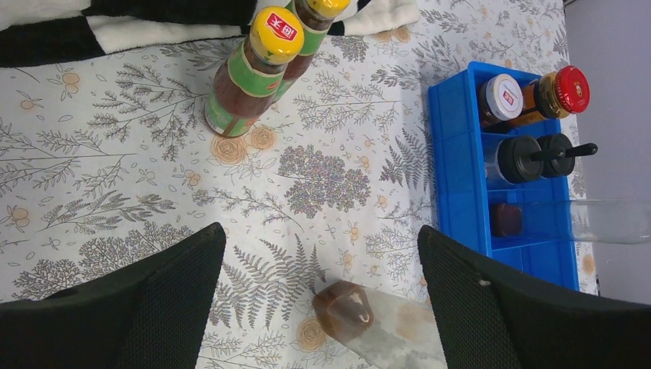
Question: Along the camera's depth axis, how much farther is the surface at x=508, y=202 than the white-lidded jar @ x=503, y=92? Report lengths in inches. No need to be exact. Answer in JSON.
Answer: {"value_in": 5}

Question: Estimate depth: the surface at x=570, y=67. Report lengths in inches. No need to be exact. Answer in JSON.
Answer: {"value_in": 17}

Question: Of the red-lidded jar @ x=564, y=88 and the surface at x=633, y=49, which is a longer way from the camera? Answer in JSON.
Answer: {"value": "surface at x=633, y=49"}

